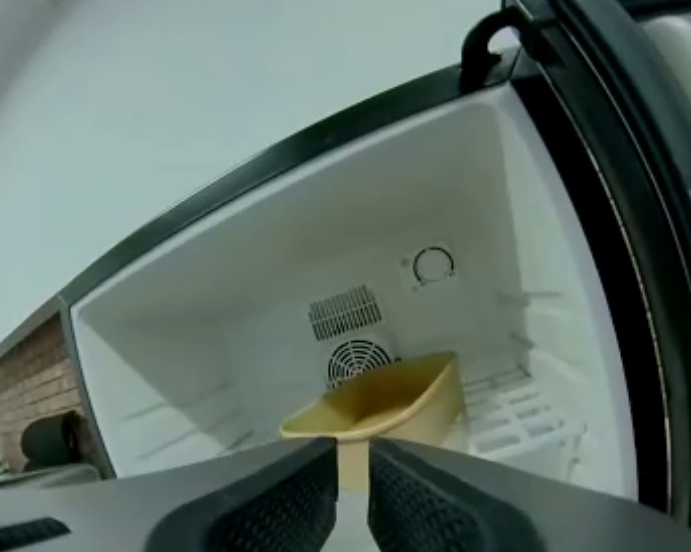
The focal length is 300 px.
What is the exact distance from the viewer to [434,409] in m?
0.200

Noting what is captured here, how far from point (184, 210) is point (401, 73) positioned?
1.425 ft

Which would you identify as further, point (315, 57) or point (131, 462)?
point (315, 57)

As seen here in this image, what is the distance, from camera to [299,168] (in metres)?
0.160

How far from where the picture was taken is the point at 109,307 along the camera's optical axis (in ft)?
0.754

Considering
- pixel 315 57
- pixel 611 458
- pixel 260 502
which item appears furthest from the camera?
pixel 315 57

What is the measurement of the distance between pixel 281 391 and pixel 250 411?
0.188 ft

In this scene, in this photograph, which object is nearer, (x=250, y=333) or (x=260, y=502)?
(x=260, y=502)

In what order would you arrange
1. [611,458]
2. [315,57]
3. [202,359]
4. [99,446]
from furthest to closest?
[315,57] > [202,359] > [99,446] > [611,458]

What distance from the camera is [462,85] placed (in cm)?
13.6

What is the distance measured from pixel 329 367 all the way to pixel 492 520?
33.2cm

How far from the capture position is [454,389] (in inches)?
9.16

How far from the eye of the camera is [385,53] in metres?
0.453

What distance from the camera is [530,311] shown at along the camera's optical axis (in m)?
0.208

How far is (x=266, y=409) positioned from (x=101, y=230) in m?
0.602

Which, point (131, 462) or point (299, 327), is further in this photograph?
point (299, 327)

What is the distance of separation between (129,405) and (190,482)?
25.8 centimetres

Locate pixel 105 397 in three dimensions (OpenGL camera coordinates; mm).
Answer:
(-223, -109, -226)

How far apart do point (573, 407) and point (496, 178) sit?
0.158m

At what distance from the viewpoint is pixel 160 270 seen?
0.203 metres

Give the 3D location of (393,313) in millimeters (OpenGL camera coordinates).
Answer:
(57, -44, -356)

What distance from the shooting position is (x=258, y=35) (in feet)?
1.718

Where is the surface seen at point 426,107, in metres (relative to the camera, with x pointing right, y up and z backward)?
(0.040, 0.085, -0.141)
